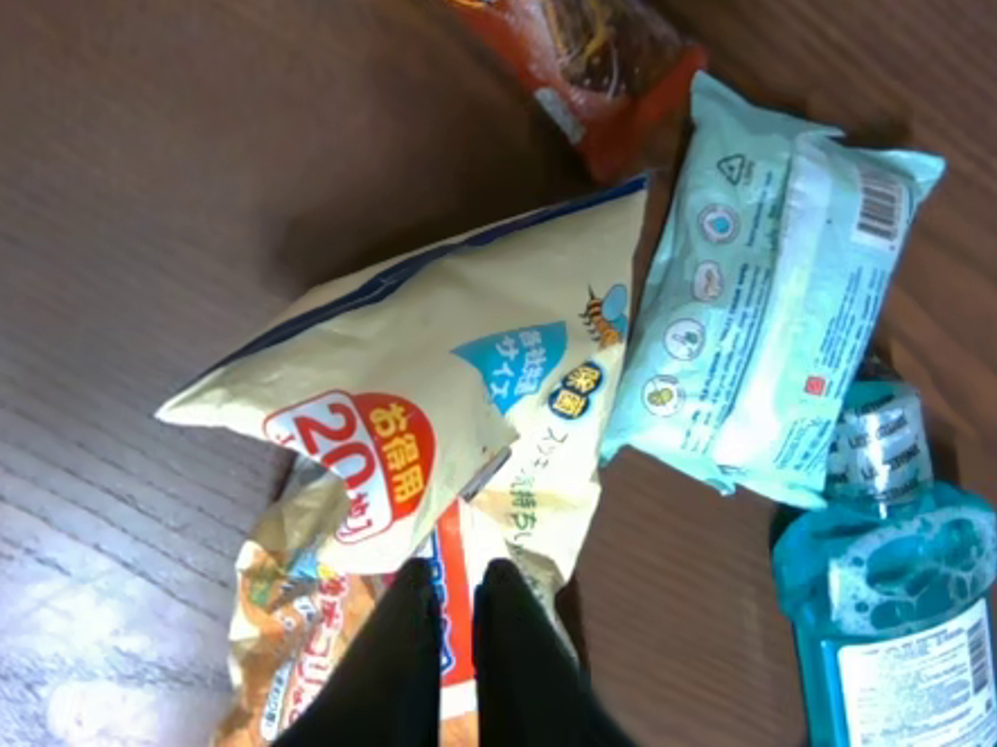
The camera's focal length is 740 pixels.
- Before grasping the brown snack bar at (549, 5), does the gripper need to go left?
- No
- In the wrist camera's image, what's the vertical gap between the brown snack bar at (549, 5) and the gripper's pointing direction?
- Up 6.7 cm
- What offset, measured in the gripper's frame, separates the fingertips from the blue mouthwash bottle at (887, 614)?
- Right 14.1 cm / down 11.0 cm / forward 10.1 cm
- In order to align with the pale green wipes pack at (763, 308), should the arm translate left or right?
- Right
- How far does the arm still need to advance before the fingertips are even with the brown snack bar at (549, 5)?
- Roughly 15.1 cm
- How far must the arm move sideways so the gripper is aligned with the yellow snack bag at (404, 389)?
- Left 1.0 cm
